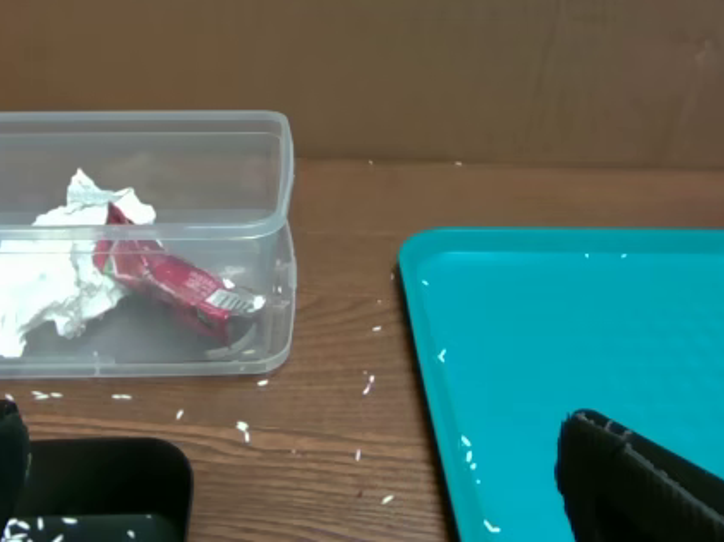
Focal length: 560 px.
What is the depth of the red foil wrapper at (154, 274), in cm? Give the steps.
Actual size ~ 9.9 cm
Opposite edges: (96, 244), (252, 325)
Size in pixels = sqrt((252 - 96)**2 + (325 - 244)**2) = 176 px
Distance = focal length * actual size / size in pixels = 560 * 9.9 / 176 = 31.5 cm
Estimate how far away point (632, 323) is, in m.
0.373
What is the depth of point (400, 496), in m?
0.268
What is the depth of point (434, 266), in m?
0.434
